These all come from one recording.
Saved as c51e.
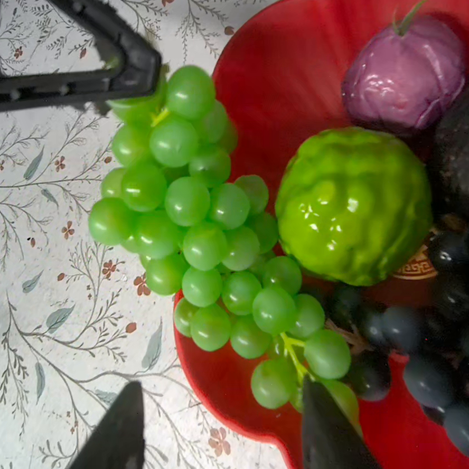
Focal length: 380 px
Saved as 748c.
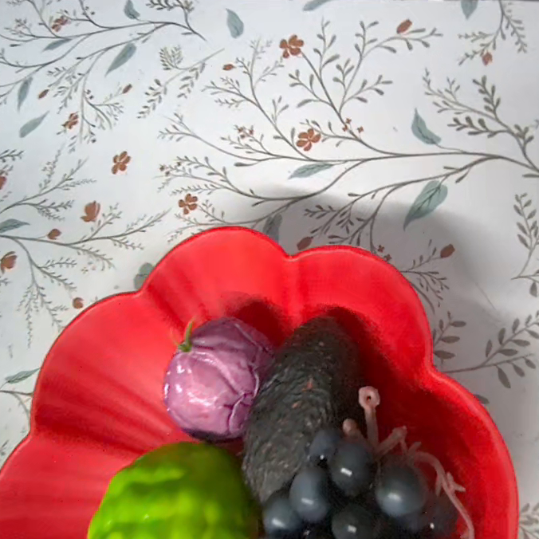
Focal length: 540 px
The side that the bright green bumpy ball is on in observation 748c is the left.
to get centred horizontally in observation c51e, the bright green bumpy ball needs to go left.
